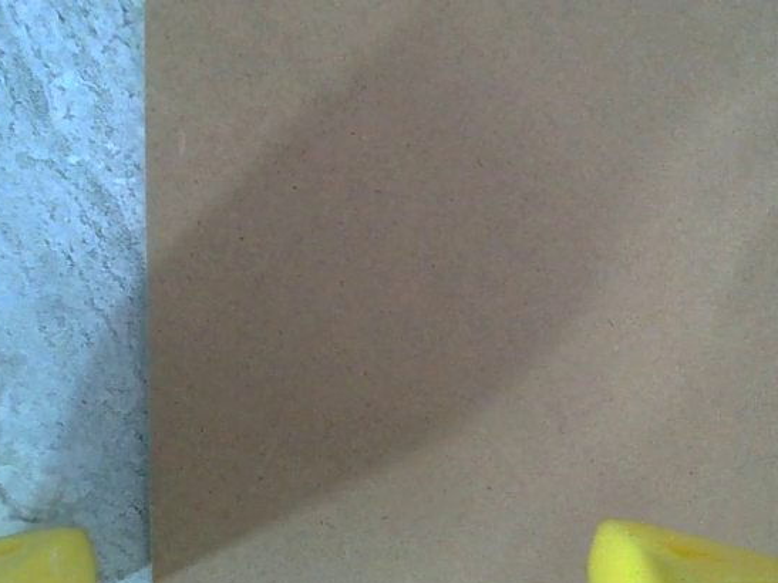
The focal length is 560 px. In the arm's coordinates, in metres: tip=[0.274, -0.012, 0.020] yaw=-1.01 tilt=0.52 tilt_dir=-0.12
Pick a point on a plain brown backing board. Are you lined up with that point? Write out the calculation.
Plain brown backing board: pixel (462, 238)
Where the gripper would land: (327, 539)
Error right in the image ≈ 0.024 m
Error up in the image ≈ 0.053 m
Image right, in the arm's axes = (cos(yaw), sin(yaw)) = (cos(-1.01), sin(-1.01)) = (0.532, -0.847)
Image up, in the arm's axes = (-sin(yaw), cos(yaw)) = (0.847, 0.532)
Move = error right × image right + error up × image up = 0.024 × (0.532, -0.847) + 0.053 × (0.847, 0.532) = (0.058, 0.008) m
New position = tip + move = (0.274, -0.012) + (0.058, 0.008) = (0.332, -0.004) m
Distance to move = √(0.058² + 0.008²) = 0.059 m
Lined up (within 0.02 m)? 0.059 ≥ 0.02, so no
